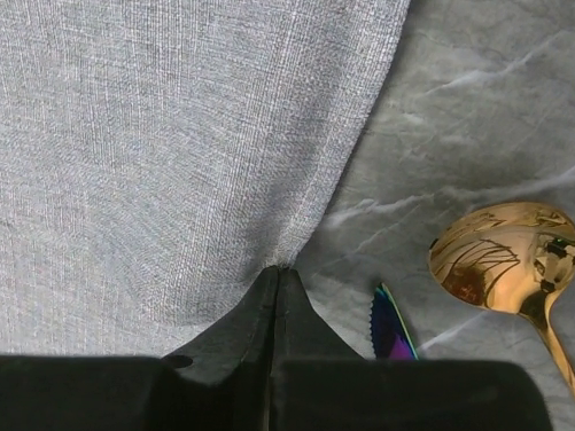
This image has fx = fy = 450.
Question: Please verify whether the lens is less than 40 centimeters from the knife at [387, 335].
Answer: Yes

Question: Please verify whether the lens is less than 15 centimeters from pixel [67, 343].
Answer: No

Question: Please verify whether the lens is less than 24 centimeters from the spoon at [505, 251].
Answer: Yes

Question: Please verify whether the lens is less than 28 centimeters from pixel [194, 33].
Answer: Yes

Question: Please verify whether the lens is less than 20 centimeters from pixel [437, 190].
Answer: Yes

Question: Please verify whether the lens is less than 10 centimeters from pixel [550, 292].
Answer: No

